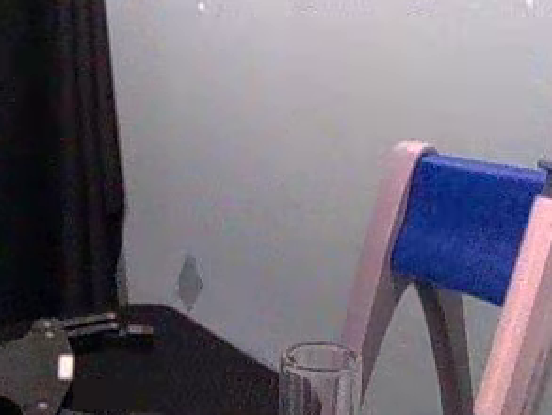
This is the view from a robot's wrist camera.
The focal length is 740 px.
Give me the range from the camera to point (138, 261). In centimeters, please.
104.9

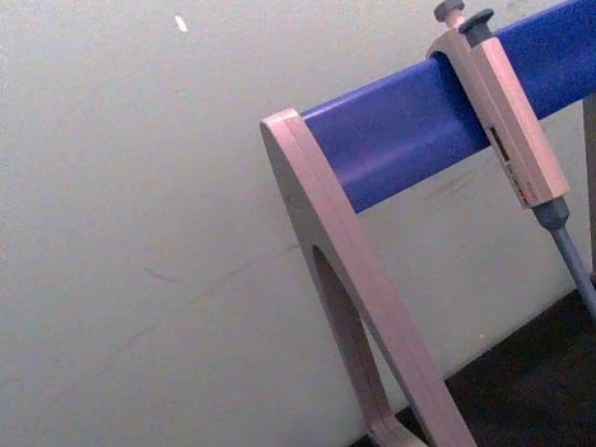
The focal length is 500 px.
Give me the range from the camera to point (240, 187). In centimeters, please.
37.7

